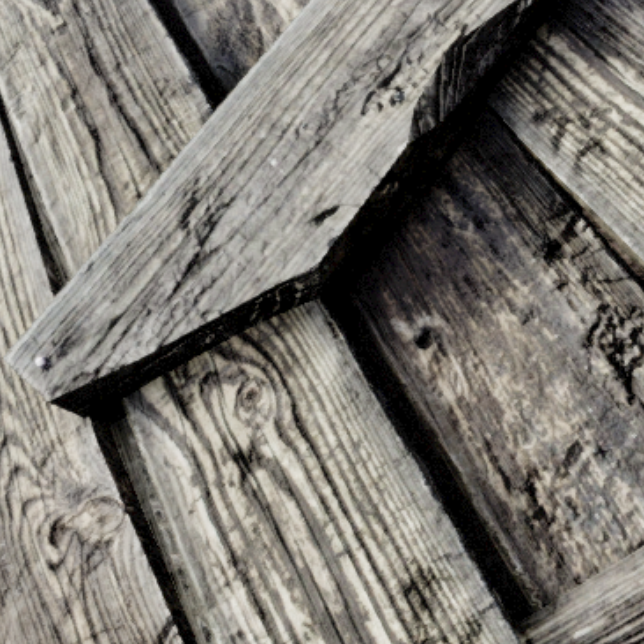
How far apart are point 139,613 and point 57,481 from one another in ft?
1.08

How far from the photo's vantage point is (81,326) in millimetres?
1210

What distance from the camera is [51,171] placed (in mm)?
1446

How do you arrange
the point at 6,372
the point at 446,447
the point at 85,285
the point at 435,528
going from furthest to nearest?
the point at 6,372 > the point at 85,285 > the point at 446,447 > the point at 435,528

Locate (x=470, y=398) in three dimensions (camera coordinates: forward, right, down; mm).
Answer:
(1027, 277, 142)

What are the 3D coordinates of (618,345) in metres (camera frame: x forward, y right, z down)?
(0.98, 0.53, 0.04)

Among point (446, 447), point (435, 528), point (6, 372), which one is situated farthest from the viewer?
point (6, 372)

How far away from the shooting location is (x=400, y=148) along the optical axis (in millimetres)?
1076

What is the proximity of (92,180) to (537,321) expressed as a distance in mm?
1071

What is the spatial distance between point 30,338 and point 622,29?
1389 millimetres

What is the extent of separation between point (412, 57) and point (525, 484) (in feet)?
2.83

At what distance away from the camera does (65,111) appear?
4.86 feet

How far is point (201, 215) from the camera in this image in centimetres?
122

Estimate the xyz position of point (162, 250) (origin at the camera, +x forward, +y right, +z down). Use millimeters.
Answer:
(1223, -337, -151)

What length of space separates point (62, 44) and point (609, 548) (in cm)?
174

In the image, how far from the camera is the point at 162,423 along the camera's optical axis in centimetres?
115

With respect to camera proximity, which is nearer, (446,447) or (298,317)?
(446,447)

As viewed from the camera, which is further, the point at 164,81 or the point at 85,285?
the point at 164,81

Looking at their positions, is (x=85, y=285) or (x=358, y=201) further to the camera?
(x=85, y=285)

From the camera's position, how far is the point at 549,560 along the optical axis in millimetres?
907

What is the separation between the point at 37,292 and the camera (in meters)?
1.37

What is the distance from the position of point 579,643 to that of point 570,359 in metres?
0.46

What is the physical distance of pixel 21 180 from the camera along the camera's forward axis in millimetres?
1528
